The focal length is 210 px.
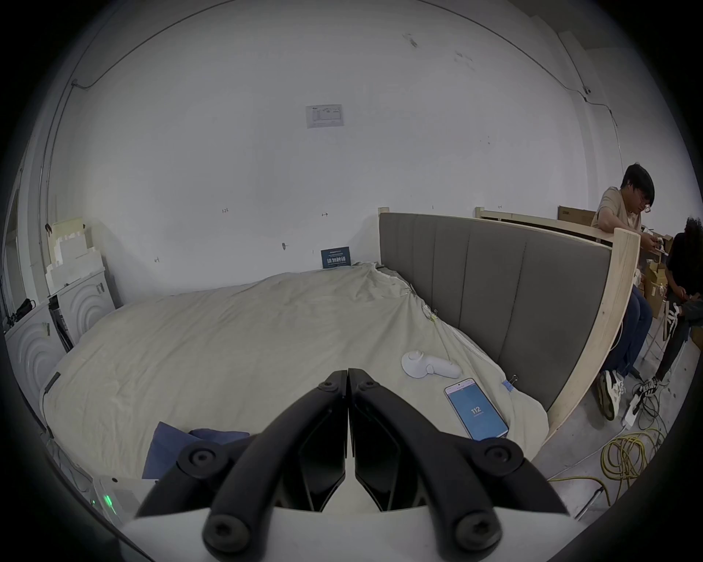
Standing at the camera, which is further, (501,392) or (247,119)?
(247,119)

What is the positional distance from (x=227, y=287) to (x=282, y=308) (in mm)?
705

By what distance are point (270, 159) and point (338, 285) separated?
85.3 cm

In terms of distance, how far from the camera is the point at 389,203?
1.257 metres

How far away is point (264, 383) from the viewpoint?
0.425m

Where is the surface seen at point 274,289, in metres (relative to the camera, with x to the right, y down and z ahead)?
(-0.387, 0.038, 0.995)

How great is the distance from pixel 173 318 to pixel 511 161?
2667mm

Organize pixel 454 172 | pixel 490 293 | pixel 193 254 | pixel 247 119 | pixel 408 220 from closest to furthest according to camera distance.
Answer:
1. pixel 490 293
2. pixel 408 220
3. pixel 247 119
4. pixel 193 254
5. pixel 454 172

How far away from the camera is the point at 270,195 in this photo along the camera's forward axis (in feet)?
3.626

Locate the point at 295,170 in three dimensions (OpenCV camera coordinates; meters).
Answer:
(-0.330, -0.653, 1.086)

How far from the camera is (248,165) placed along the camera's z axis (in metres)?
1.016

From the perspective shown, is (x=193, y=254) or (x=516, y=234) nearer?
(x=516, y=234)

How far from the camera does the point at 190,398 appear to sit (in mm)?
354

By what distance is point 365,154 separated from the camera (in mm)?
1128

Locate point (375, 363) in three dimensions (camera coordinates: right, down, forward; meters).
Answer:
(0.054, 0.190, 0.457)

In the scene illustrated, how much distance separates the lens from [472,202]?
53.57 inches

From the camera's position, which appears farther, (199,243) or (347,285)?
(199,243)

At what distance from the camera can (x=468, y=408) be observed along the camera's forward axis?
0.995 ft

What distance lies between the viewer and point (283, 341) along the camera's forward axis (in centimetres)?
57.3

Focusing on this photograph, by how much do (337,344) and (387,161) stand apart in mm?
1148

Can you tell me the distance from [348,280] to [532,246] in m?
0.773

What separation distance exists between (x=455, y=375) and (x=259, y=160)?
53.39 inches

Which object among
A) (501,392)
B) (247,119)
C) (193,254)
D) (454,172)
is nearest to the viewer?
(501,392)
